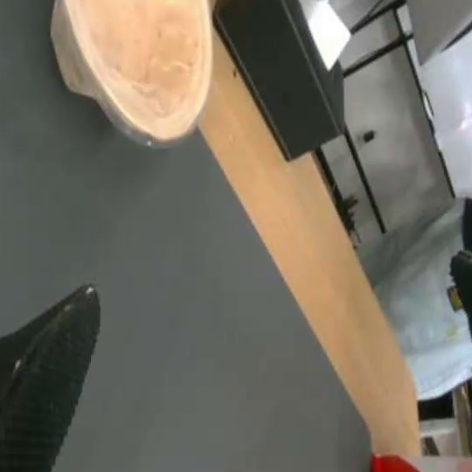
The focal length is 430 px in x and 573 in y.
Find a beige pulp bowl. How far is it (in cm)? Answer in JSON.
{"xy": [133, 31], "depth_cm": 35.4}
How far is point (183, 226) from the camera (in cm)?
40.5
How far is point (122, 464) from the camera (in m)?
0.290
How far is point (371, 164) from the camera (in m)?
2.969
